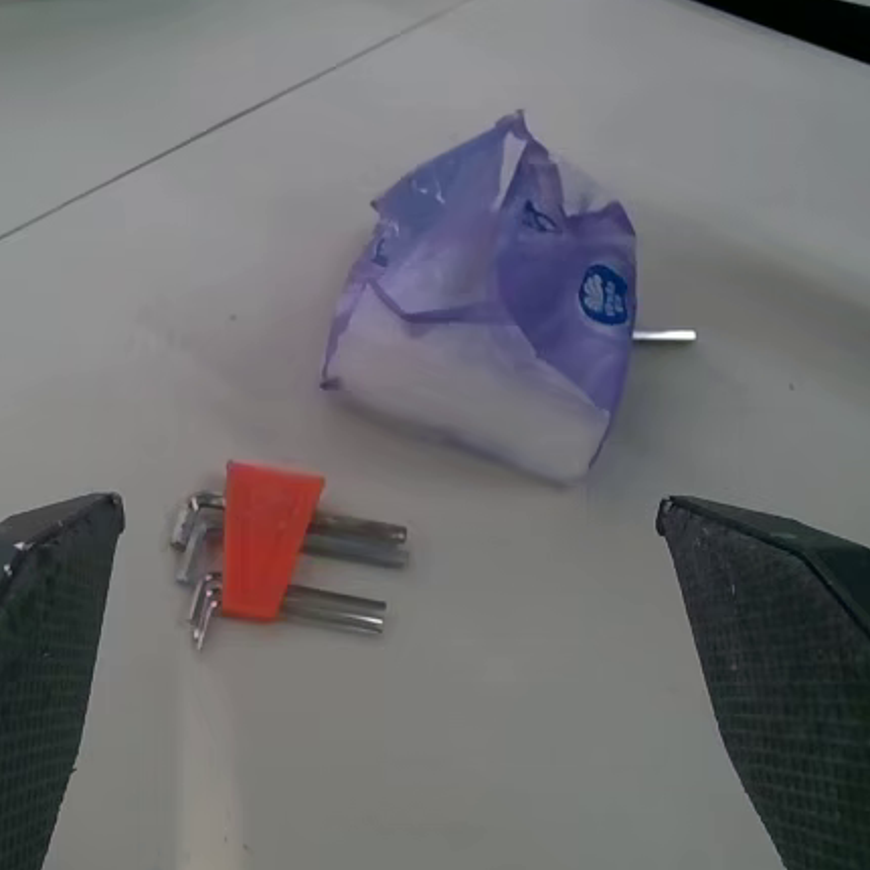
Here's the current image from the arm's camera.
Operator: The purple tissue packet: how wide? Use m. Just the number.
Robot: 0.095
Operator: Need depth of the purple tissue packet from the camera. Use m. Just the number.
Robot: 0.238
